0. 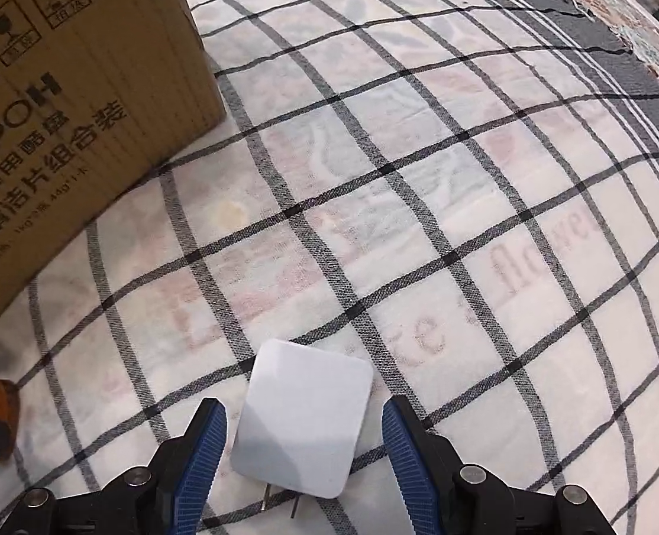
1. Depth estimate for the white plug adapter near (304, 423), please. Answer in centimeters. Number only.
12.1
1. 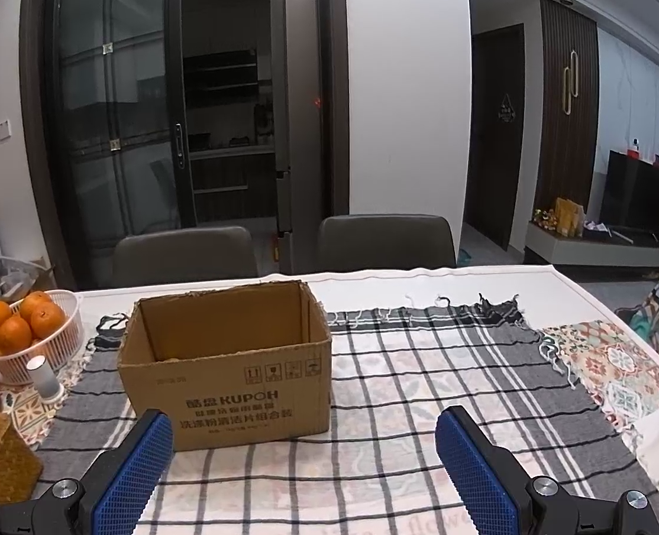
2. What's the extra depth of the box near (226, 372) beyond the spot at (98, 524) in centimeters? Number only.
29.9
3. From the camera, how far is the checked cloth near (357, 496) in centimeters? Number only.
34.6
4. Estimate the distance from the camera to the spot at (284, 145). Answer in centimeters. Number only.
174.8
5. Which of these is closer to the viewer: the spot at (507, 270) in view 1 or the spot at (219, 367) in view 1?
spot at (219, 367) in view 1
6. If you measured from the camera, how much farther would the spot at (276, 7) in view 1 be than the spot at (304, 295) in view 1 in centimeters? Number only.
97.3
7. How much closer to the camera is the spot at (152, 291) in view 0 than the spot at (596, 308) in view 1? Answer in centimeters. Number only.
57.1
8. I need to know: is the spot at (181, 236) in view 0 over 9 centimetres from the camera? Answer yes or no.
Yes
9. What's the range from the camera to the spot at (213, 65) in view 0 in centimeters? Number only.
21.3
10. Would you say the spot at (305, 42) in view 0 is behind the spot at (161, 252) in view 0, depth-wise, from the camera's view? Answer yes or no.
Yes
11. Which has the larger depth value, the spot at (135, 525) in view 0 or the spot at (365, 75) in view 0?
spot at (365, 75) in view 0
